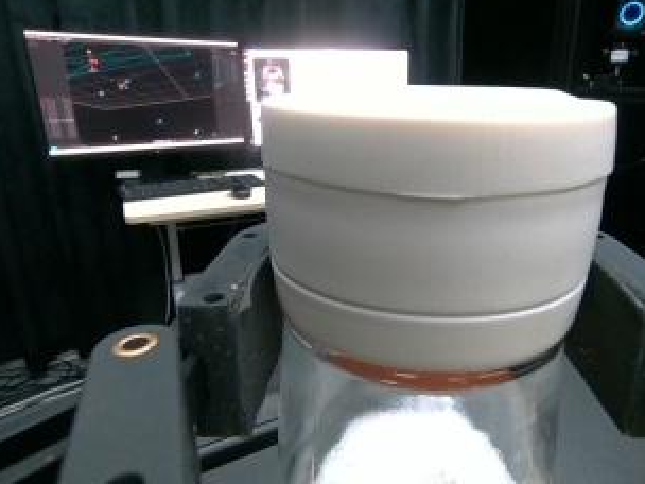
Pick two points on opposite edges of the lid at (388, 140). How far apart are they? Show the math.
Actual span ≈ 5.0 cm
Edges: (263, 138), (613, 146)
Span in the image = √((613 − 263)² + (146 − 138)²) = 350 px
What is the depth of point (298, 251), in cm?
7.0
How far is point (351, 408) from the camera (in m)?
0.07
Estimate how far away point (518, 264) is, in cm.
6.4
